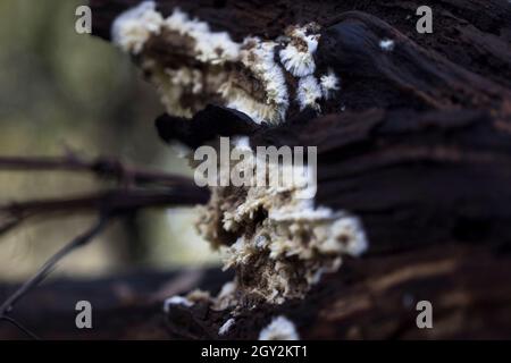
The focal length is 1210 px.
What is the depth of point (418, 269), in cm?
30.8
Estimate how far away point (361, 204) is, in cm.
31.7
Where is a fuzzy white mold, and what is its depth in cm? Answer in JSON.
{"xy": [277, 237], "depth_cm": 34.9}
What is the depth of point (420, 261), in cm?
30.8
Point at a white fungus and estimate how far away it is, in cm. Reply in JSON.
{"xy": [218, 60], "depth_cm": 44.9}
